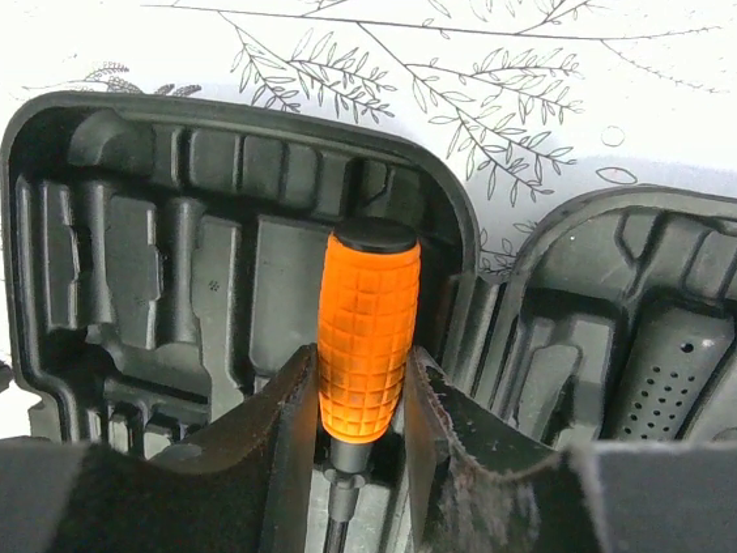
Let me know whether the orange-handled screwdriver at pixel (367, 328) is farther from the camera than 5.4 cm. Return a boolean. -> true
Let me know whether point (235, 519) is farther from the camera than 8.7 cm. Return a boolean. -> false
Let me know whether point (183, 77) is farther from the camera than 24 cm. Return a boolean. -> false
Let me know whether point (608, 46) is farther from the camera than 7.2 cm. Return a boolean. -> true
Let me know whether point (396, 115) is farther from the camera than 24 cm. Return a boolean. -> false
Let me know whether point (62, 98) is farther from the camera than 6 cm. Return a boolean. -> true
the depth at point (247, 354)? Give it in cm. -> That's 17.0 cm.
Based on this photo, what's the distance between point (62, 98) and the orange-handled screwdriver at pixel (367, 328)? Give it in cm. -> I get 10.5 cm.
